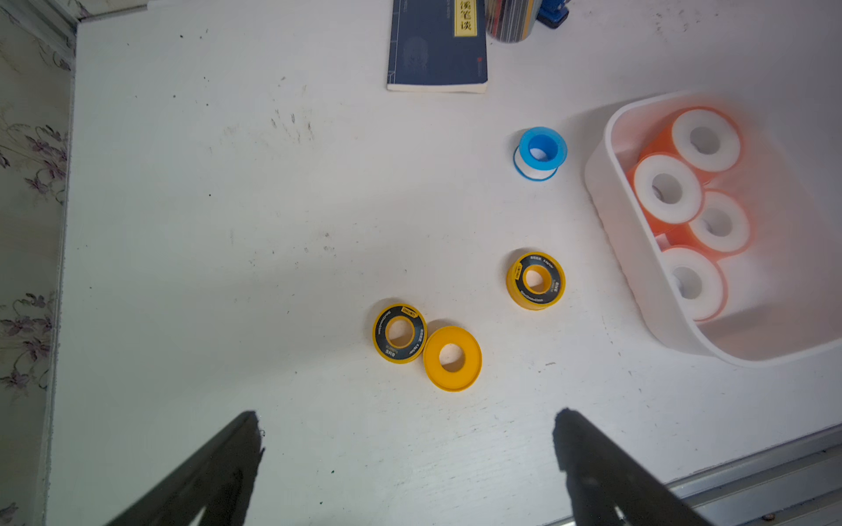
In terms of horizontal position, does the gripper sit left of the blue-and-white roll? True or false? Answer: True
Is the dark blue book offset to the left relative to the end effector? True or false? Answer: False
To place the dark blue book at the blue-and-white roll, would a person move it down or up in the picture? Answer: down
